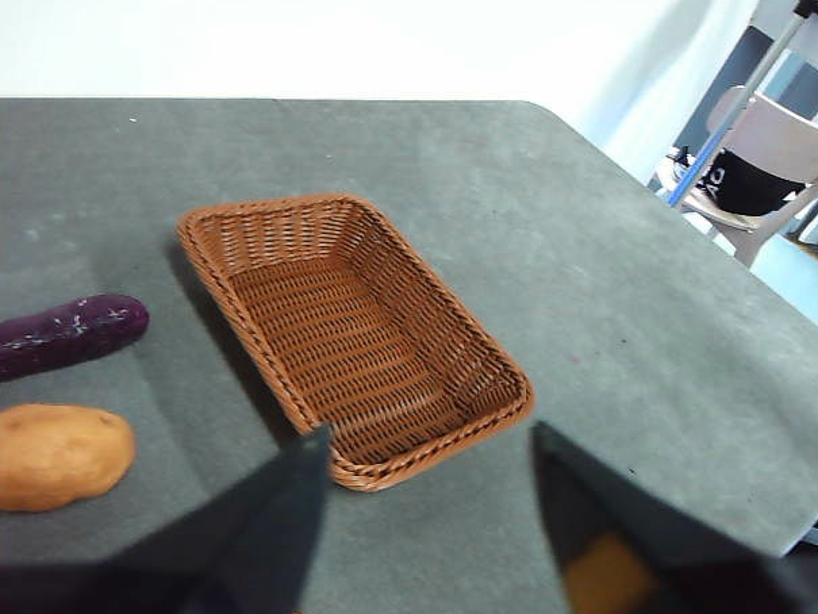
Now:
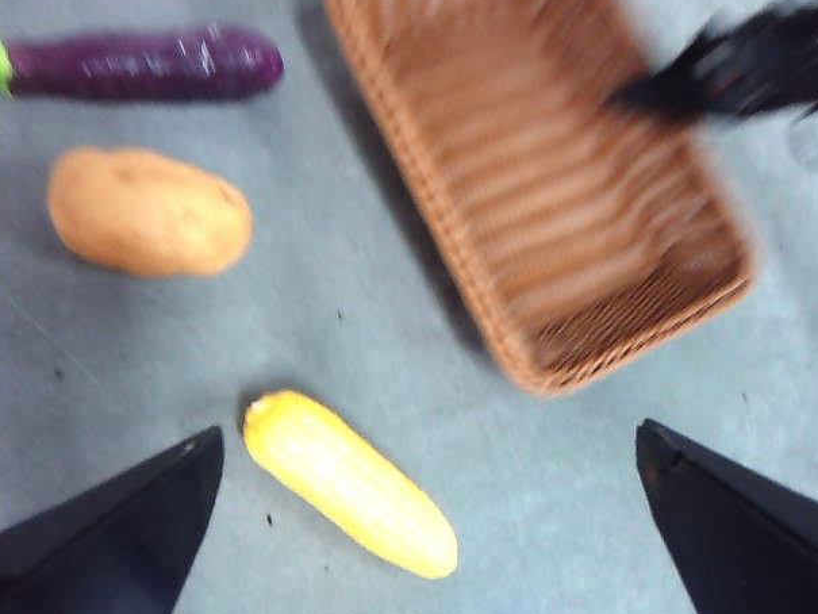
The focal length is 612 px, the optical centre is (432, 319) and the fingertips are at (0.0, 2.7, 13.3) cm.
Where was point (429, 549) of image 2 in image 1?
out of view
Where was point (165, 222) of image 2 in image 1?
[52, 453]
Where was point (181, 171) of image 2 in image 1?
[63, 409]
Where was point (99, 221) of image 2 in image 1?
out of view
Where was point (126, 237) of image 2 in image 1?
[18, 475]
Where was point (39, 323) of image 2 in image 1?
out of view
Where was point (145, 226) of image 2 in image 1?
[35, 461]
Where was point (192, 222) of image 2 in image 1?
[77, 448]
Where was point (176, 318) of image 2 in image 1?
[79, 542]
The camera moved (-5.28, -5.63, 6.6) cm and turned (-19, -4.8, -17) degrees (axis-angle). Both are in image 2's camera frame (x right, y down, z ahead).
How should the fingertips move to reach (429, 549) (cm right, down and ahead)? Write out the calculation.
Match in image 1: out of view, so can't triangulate
Depth ~ 31.8 cm
Right of the camera = (x - centre x) * depth / focal length = (429 - 432) * 31.8 / 612 = -0.2 cm
Down from the camera = (y - centre y) * depth / focal length = (549 - 319) * 31.8 / 612 = 12.0 cm
From the fingertips = (right, down, depth) - fingertips = (-0.2, 12.0, 31.8) - (0.0, 2.7, 13.3) = (-0.2, 9.3, 18.5) cm
Between the fingers? no
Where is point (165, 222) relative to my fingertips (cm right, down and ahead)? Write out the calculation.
Match in image 1: (52, 453)
Lens distortion: small
With the camera's turn undone = (52, 453) rotated by (19, 4.8, 17) degrees = (123, 143)
Disparity in y = 143 - 222 = -79 px
Pixels from centre = 143 - 319 = -176 px
Depth = (focal length * move down - pixels from centre * move ahead) / disparity = (612 * (-5.63) - (-176) * 6.6) / (-79) = (-3445.56 - (-1161.6)) / (-79) = -2283.96 / (-79) = 28.9 cm
Right of the camera ~ -12.5 cm
Down from the camera ~ -4.5 cm
From the fingertips = (right, down, depth) - fingertips = (-12.5, -4.5, 28.9) - (0.0, 2.7, 13.3) = (-12.5, -7.2, 15.6) cm
Between the fingers? no
